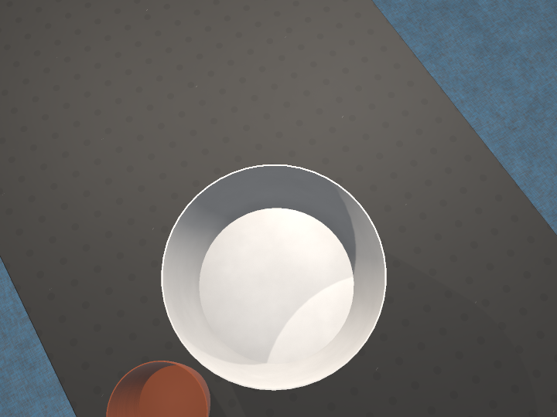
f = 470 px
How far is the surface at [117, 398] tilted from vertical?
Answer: 6°.
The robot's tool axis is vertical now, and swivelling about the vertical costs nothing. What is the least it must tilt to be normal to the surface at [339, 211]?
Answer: 86°.
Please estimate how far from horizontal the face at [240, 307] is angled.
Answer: 0°.
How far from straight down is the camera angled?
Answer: 14°.
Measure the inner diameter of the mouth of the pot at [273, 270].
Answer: 0.23 meters.
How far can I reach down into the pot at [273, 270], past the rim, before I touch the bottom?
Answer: 0.14 meters.
